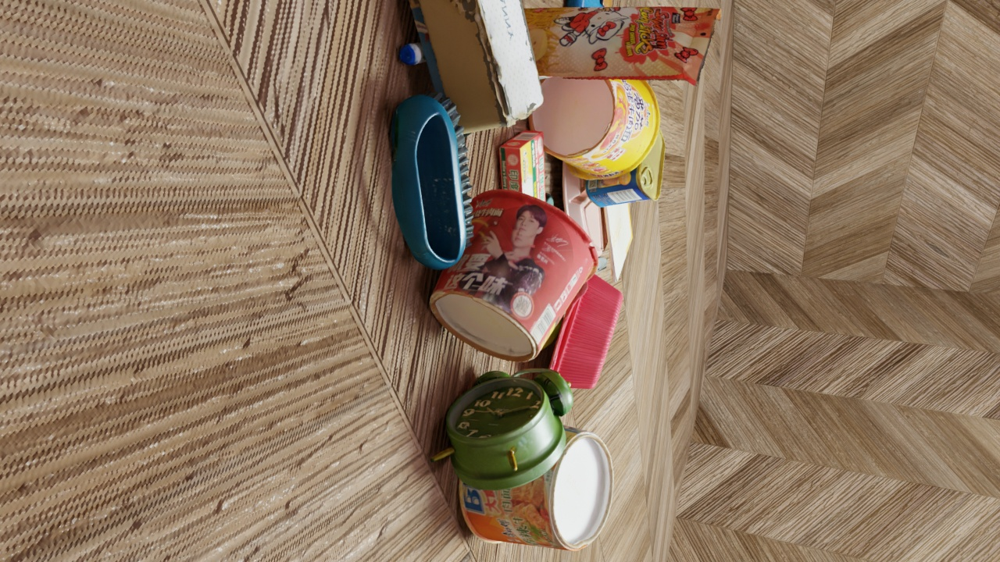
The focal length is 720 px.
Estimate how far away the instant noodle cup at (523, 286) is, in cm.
65.5
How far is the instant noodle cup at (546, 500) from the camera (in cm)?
77.4
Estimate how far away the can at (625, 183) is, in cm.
92.6
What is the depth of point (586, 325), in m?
0.913
